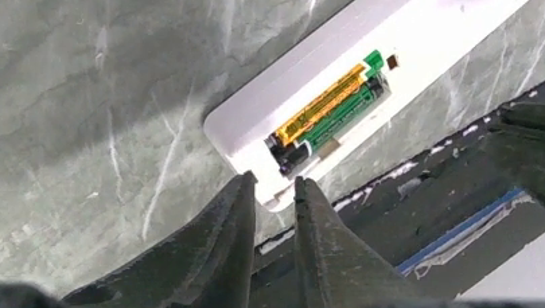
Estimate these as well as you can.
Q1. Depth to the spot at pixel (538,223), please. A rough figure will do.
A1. 0.34 metres

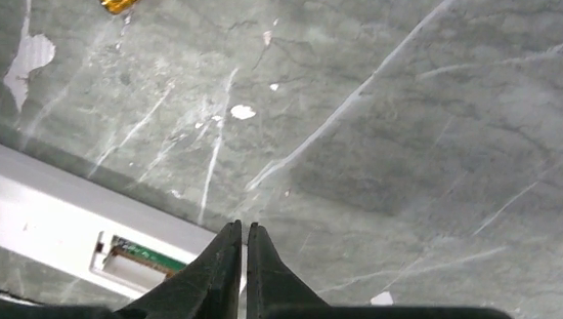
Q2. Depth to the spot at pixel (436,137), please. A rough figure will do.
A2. 0.17 metres

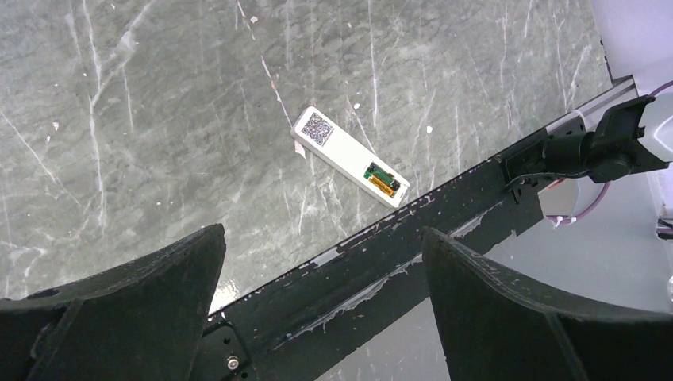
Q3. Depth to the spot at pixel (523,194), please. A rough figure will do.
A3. 0.50 metres

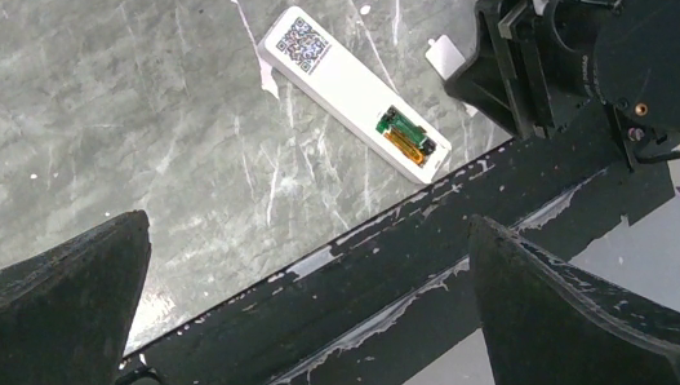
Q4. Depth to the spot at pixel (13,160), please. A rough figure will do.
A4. 0.30 metres

